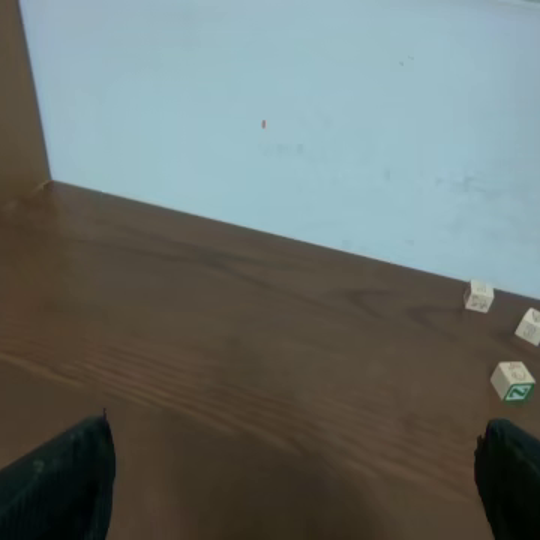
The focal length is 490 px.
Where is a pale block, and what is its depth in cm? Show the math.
Location: (512, 380)
Opposite edges: (491, 381), (534, 381)
Span in pixels = 534 - 491 = 43 px
Real span ≈ 4.4 cm
Depth = focal length × real span / span in pixels = 490 × 4.4 / 43 = 50.1 cm
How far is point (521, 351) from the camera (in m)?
0.594
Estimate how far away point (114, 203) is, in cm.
76.7
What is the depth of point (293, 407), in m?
0.488
